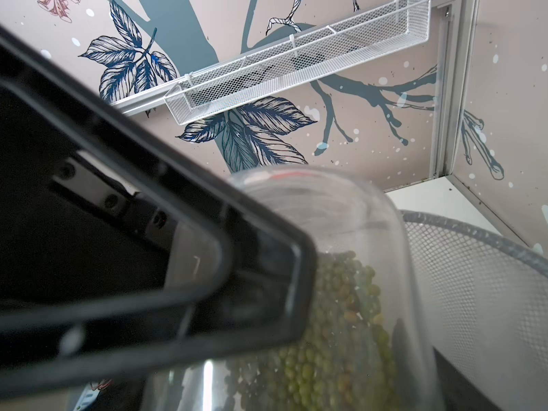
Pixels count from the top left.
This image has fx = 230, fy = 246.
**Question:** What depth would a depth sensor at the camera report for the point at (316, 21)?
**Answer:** 17.2 inches

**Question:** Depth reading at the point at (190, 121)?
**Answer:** 17.2 inches

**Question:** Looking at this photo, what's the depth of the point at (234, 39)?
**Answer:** 17.9 inches

